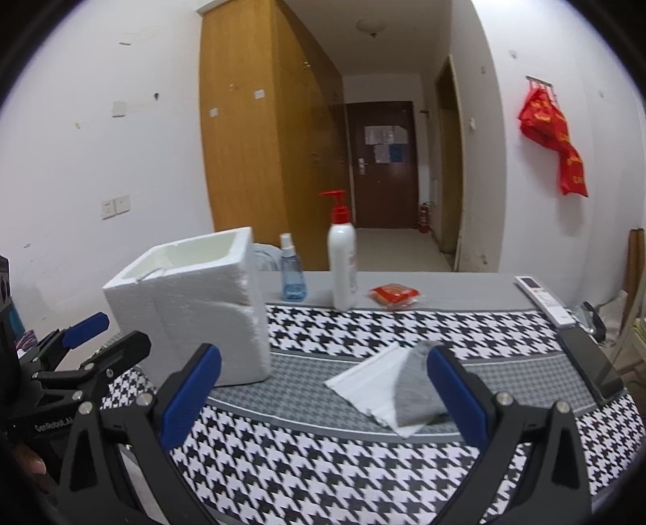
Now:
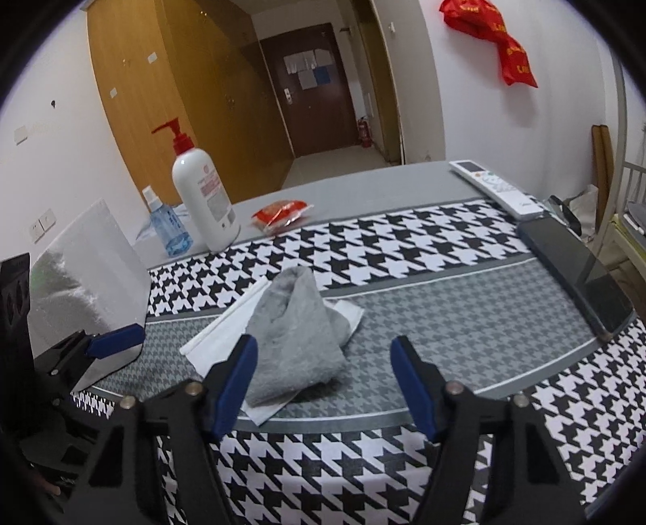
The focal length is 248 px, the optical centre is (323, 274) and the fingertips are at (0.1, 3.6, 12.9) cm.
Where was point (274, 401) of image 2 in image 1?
[416, 423]
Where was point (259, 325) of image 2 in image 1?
[410, 373]
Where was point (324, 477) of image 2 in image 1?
[450, 468]
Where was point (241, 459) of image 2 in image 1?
[391, 461]
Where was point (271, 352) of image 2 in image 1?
[422, 391]
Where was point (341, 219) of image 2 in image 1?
[443, 311]
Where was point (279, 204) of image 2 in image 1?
[397, 288]
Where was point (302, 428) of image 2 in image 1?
[434, 440]
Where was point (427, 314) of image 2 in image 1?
[502, 381]
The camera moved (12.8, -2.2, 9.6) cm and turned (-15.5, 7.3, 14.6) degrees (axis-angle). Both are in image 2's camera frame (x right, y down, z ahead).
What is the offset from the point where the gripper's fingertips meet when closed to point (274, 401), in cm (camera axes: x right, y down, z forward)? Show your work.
In image 1: (416, 423)
Lens distortion: too large to triangulate
Depth ≈ 15.3 cm
Right of the camera ≈ -3.4 cm
Down from the camera ≈ 8.7 cm
From the fingertips = (right, down, depth) - fingertips = (-3.4, 8.7, 15.3) - (0.1, 3.6, 12.9) = (-3.5, 5.1, 2.4) cm
Is that point where the fingertips would close? no
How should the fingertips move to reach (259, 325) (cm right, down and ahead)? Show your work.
In image 1: (410, 373)
Lens distortion: too large to triangulate
Depth ≈ 17.9 cm
Right of the camera ≈ -4.8 cm
Down from the camera ≈ 3.8 cm
From the fingertips = (right, down, depth) - fingertips = (-4.8, 3.8, 17.9) - (0.1, 3.6, 12.9) = (-4.9, 0.2, 5.0) cm
Is that point where the fingertips would close? no
